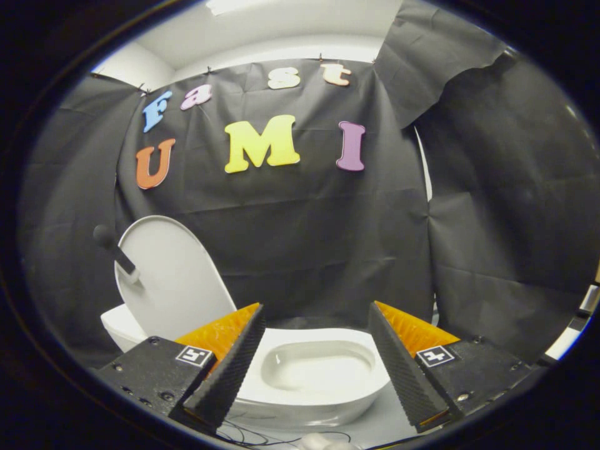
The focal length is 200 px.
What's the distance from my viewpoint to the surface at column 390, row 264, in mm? 1020
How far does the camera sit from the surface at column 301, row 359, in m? 0.498
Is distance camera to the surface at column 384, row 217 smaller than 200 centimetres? yes
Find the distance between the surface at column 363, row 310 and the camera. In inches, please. 42.0
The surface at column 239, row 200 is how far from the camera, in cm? 101.8
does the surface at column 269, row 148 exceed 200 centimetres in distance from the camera no
